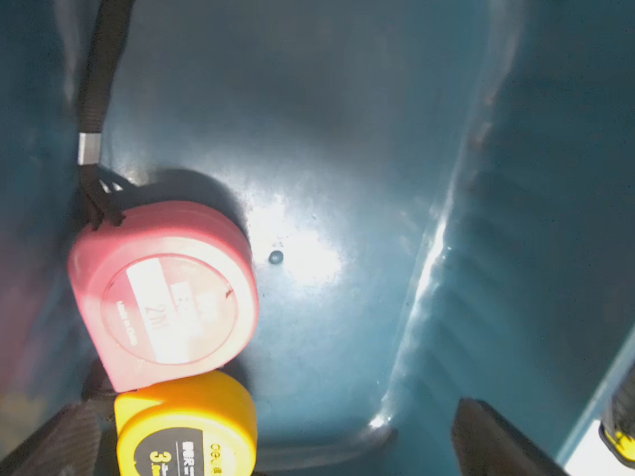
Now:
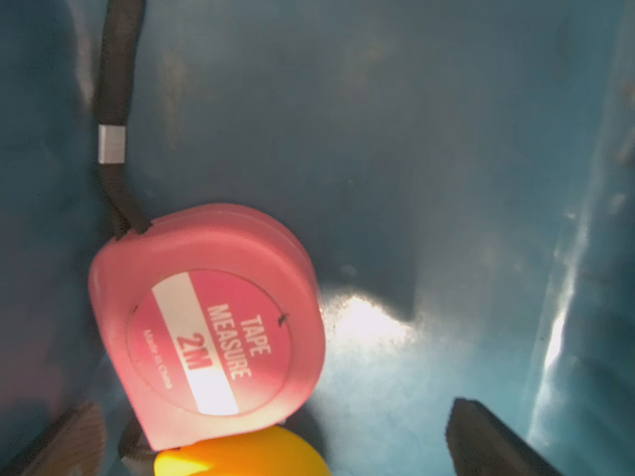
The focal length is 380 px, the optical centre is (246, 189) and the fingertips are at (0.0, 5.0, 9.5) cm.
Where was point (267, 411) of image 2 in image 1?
[211, 359]
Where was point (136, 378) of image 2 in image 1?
[107, 338]
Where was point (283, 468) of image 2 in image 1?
[220, 400]
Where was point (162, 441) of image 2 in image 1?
[124, 385]
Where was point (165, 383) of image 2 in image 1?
[131, 341]
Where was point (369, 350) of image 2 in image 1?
[289, 312]
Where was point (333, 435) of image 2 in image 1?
[256, 375]
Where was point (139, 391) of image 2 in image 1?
[108, 347]
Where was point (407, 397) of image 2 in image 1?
[314, 346]
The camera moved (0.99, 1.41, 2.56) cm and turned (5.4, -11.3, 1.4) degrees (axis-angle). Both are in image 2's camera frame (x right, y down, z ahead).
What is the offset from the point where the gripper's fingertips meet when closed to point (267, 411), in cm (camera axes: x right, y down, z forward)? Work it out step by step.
In image 1: (211, 359)
Lens distortion: small
Without the rotation = (211, 359) rotated by (-5.4, 11.3, -1.4) degrees = (291, 404)
Parallax in x = 291 − 267 = 24 px
Pixels from centre = 291 − 246 = 45 px
Depth = (focal length × move right − pixels from centre × move ahead) / parallax = (380 × 0.99 − 45 × 2.56) / 24 = (376.2 − 115.2) / 24 = 261 / 24 = 10.9 cm
Right of the camera ≈ 0.6 cm
Down from the camera ≈ 6.0 cm
Offset = (right, down, depth) − fingertips = (0.6, 6.0, 10.9) − (0.0, 5.0, 9.5) = (0.6, 1.0, 1.4) cm
Between the fingers? maybe
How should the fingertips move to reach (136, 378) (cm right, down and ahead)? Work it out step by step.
In image 1: (107, 338)
Lens distortion: small
Without the rotation = (107, 338) rotated by (-5.4, 11.3, -1.4) degrees = (187, 375)
Parallax in x = 187 − 136 = 51 px
Pixels from centre = 187 − 246 = -59 px
Depth = (focal length × move right − pixels from centre × move ahead) / parallax = (380 × 0.99 − (-59) × 2.56) / 51 = (376.2 − (-151.04)) / 51 = 527.24 / 51 = 10.3 cm
Right of the camera ≈ -3.0 cm
Down from the camera ≈ 4.8 cm
Offset = (right, down, depth) − fingertips = (-3.0, 4.8, 10.3) − (0.0, 5.0, 9.5) = (-3.0, -0.2, 0.8) cm
Between the fingers? maybe
